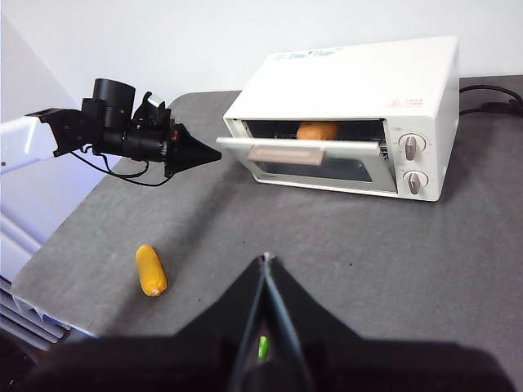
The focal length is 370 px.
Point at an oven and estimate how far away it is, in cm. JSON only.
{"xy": [351, 77], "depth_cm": 61.7}
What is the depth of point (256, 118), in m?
0.641
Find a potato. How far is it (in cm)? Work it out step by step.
Location: (318, 130)
Edge pixels: (297, 130), (337, 131)
Span in pixels = √((337 - 297)² + (131 - 130)²) = 40 px
Real span ≈ 6.7 cm
Depth = focal length · real span / span in pixels = 370 · 6.7 / 40 = 62.0 cm
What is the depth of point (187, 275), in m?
0.707
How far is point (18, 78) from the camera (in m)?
1.356
